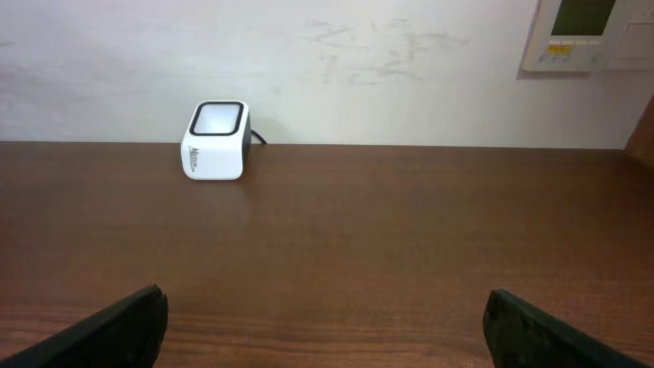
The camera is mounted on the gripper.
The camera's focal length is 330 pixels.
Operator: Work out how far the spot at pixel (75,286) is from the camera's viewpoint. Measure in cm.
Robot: about 31.7 centimetres
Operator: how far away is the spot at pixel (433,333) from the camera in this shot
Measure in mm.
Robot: about 277 millimetres
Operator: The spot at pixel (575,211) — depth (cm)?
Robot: about 43.9 centimetres
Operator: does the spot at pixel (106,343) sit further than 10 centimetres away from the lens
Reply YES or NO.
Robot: NO
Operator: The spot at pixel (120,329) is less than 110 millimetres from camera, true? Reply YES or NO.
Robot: YES
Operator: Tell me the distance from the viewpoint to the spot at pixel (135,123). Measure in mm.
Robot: about 613 millimetres
